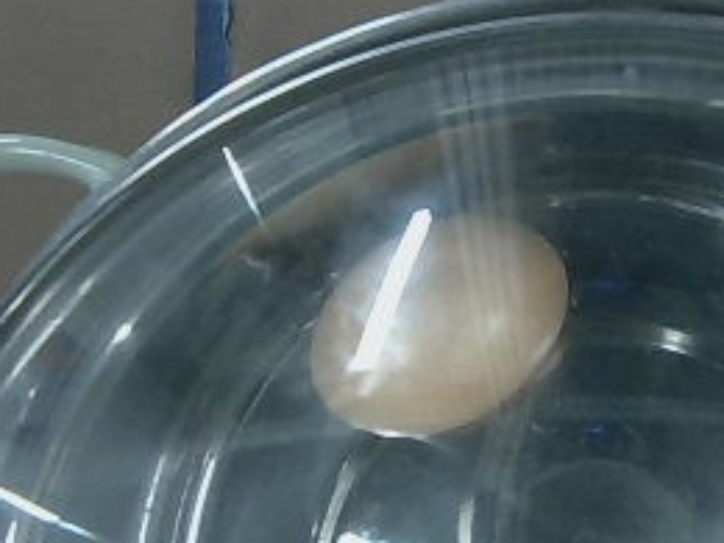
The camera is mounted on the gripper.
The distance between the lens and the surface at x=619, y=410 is twenty-nine centimetres.
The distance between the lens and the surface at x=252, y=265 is twenty-four centimetres.
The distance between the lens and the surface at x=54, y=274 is twenty-two centimetres.
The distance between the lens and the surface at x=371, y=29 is twenty centimetres.
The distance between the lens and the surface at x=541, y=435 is thirty centimetres.
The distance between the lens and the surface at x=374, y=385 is twenty-eight centimetres.
